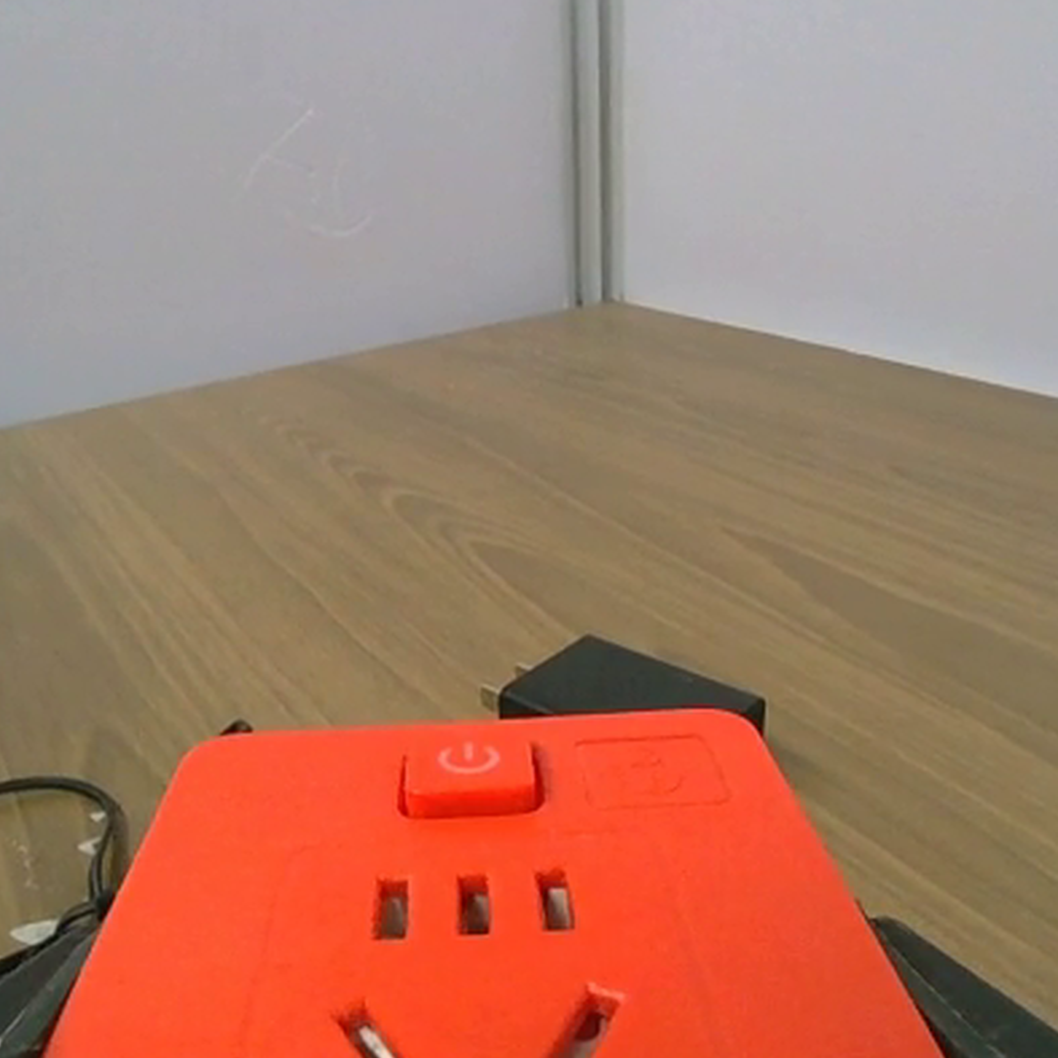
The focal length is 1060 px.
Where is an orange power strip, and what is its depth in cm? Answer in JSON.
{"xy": [487, 992], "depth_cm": 7.0}
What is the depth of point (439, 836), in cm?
8.4
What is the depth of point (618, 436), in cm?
51.2
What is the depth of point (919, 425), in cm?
48.6
